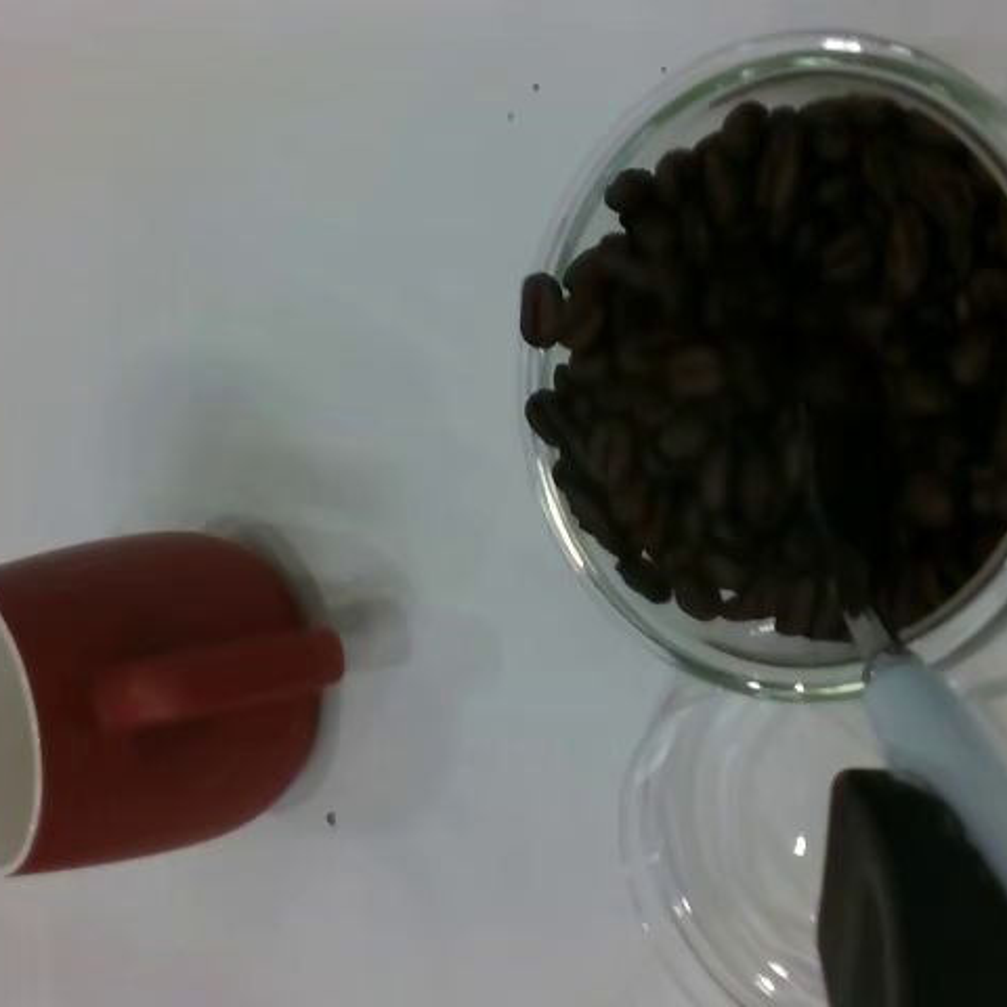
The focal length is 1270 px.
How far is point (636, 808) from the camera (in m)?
0.30
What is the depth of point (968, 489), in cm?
16.7
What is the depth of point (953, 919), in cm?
9.5
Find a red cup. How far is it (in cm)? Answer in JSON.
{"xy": [122, 691], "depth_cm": 31.9}
